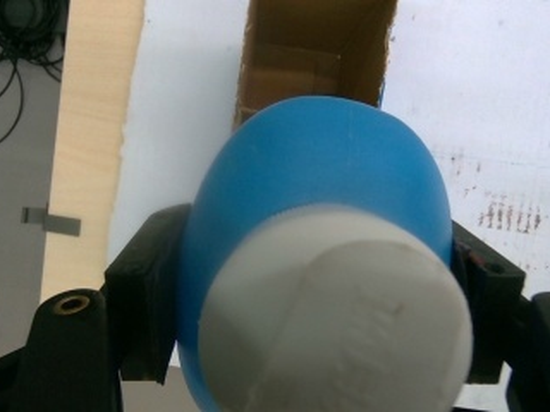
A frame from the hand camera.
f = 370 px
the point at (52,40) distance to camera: 102.4 centimetres.
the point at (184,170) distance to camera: 42.7 centimetres.
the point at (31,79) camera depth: 104.3 centimetres.
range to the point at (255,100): 41.1 centimetres.
